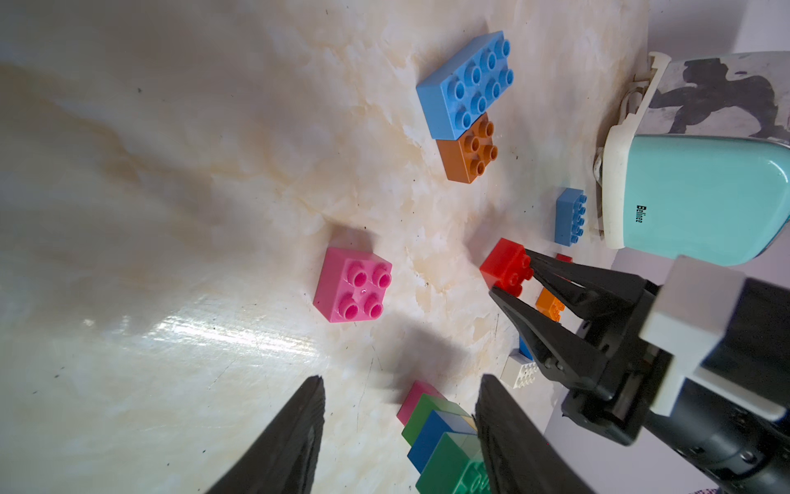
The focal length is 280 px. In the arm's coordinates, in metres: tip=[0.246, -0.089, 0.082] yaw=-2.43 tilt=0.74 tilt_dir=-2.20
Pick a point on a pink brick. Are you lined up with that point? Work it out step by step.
Pink brick: at (353, 285)
Going straight down, the gripper lands at: (319, 316)
Error right in the picture ≈ 0.012 m
Error up in the picture ≈ 0.017 m
Picture right, in the arm's axes = (cos(yaw), sin(yaw)) = (cos(-2.43), sin(-2.43)) = (-0.757, -0.653)
Picture up, in the arm's axes = (-sin(yaw), cos(yaw)) = (0.653, -0.757)
Move = error right × picture right + error up × picture up = 0.012 × (-0.757, -0.653) + 0.017 × (0.653, -0.757) = (0.002, -0.021) m
New position = tip + move = (0.246, -0.089) + (0.002, -0.021) = (0.248, -0.110) m
Distance to move = √(0.002² + (-0.021)²) = 0.021 m
Lined up (within 0.02 m)? 0.021 ≥ 0.02, so no
